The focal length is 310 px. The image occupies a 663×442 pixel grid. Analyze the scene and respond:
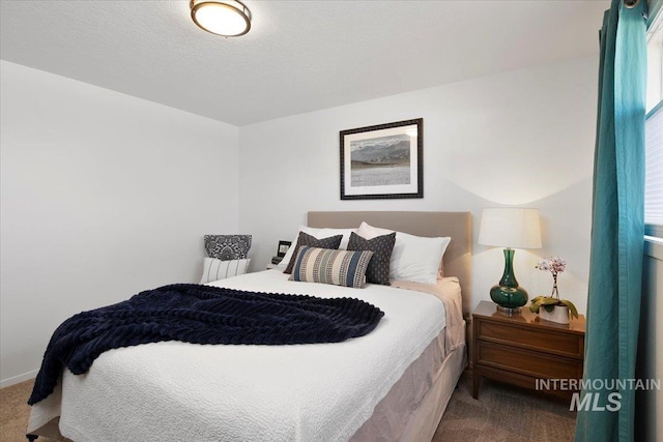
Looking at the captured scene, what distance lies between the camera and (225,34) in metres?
1.84

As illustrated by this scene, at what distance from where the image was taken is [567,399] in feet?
6.35

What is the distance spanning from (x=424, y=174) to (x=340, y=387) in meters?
2.28

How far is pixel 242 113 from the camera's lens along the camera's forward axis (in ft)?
11.8

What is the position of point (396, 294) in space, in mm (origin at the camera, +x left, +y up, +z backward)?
(-427, -485, -2045)

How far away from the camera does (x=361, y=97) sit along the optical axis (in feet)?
10.1

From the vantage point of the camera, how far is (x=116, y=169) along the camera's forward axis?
2.96 metres

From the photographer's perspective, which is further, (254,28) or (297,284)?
(297,284)

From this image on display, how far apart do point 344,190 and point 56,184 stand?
2542mm

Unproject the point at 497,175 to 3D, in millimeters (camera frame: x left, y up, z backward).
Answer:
(-1367, 375, -2549)

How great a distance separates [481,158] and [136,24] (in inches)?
104

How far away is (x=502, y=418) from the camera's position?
1935mm

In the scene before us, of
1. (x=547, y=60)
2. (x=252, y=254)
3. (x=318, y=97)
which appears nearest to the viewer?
(x=547, y=60)

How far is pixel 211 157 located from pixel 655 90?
151 inches

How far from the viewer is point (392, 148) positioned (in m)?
3.03

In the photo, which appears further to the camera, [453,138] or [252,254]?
[252,254]

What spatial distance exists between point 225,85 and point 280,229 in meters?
1.71

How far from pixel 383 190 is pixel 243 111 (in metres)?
1.84

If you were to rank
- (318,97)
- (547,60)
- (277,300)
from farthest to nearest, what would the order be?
(318,97), (547,60), (277,300)

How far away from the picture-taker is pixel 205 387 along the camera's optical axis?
982 millimetres

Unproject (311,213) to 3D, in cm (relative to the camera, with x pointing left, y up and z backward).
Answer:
(22, 8, -345)

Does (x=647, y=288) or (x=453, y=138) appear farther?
(x=453, y=138)

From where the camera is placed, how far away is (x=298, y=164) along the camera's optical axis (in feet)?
12.0
